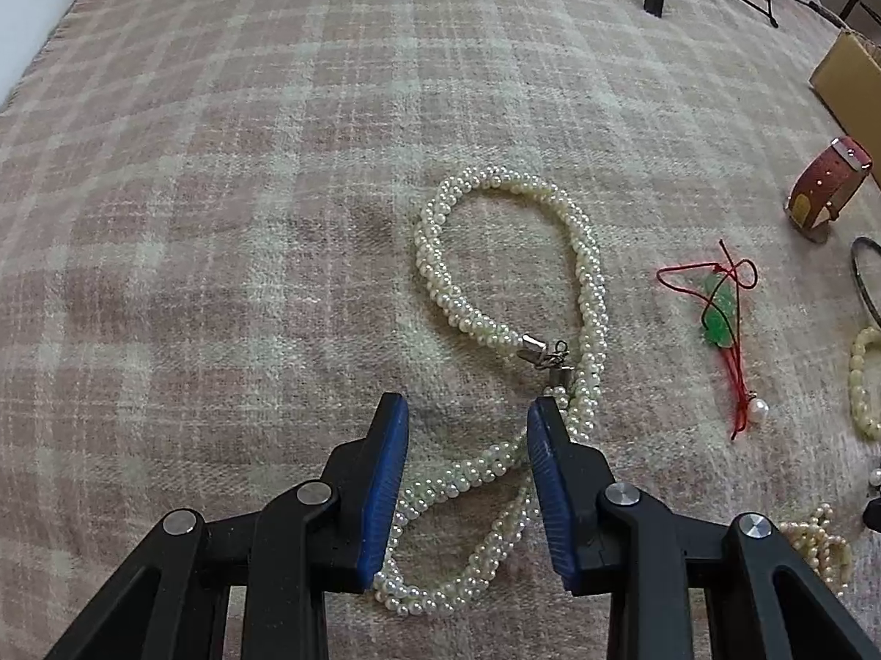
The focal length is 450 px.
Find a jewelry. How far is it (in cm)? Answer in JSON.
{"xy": [574, 388], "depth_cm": 13.7}
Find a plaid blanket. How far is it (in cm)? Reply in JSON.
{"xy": [171, 292], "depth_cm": 13.3}
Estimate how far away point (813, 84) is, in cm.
25.7
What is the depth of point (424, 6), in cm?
22.4
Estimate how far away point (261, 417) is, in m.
0.12
